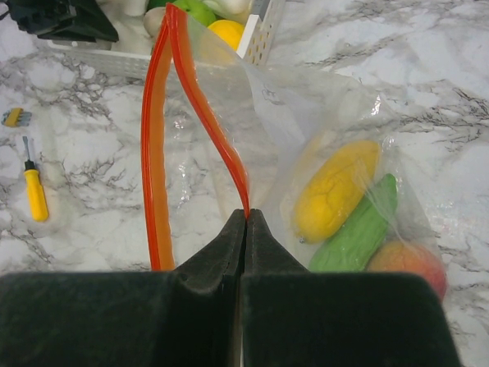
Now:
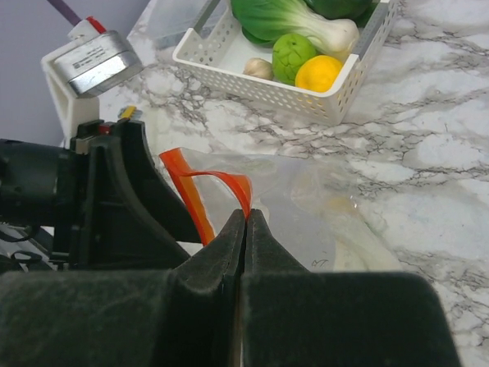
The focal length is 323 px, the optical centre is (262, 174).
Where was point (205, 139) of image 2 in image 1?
[112, 134]
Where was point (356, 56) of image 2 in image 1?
[256, 16]
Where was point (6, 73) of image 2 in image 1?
out of view
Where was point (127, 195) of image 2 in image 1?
moved
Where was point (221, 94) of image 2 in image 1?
[121, 79]
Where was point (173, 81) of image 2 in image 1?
[61, 71]
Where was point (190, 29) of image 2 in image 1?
hidden
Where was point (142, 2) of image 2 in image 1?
out of view
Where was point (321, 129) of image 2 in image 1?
[235, 103]
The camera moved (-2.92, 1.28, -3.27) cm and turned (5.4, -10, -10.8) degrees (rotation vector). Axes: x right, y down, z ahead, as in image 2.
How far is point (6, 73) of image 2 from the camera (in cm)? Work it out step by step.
Same point in image 1: out of view, so can't triangulate
Depth by eye ≈ 63.5 cm
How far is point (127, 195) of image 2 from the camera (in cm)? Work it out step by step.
Same point in image 1: it moved, so can't triangulate
Depth by eye ≈ 18.7 cm
